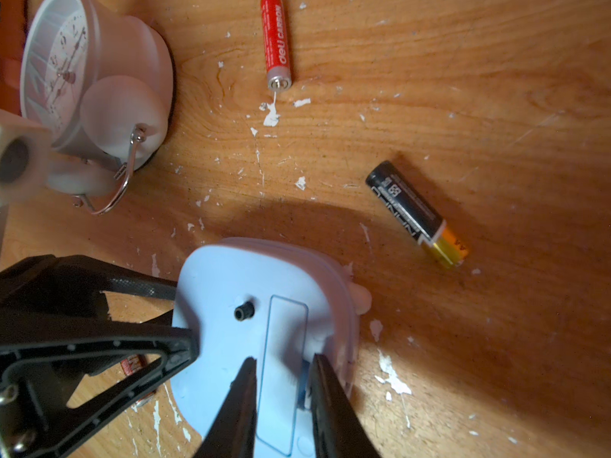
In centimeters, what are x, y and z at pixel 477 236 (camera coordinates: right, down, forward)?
(7.1, 0.3, 11.4)

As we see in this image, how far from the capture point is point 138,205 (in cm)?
20.3

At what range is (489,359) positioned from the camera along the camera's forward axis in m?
0.112

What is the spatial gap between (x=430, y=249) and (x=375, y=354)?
0.183ft

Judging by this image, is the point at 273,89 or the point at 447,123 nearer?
the point at 447,123

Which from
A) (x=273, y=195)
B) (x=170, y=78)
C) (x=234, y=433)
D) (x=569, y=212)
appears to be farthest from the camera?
(x=170, y=78)

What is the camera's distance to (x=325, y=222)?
140 mm

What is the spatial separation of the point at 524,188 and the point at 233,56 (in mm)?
172

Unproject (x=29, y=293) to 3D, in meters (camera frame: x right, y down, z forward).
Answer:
(-0.129, 0.028, 0.111)

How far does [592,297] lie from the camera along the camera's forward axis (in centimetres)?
10.0

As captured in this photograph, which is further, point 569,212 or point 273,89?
point 273,89

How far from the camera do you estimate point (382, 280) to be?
0.128 meters

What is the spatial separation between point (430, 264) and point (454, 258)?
0.016 m

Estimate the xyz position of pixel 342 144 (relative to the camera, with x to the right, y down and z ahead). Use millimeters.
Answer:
(19, -42, 136)

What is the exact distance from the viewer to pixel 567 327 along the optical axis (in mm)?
103

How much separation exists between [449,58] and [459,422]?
0.146m

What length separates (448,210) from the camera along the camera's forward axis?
11.8cm

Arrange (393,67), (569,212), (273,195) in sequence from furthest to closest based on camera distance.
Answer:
(273,195) > (393,67) > (569,212)

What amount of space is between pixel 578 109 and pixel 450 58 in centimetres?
4.9

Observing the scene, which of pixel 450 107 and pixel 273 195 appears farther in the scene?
pixel 273 195

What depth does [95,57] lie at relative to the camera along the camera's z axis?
0.468 ft

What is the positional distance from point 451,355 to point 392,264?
0.138 ft

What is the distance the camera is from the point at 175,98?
18.7cm
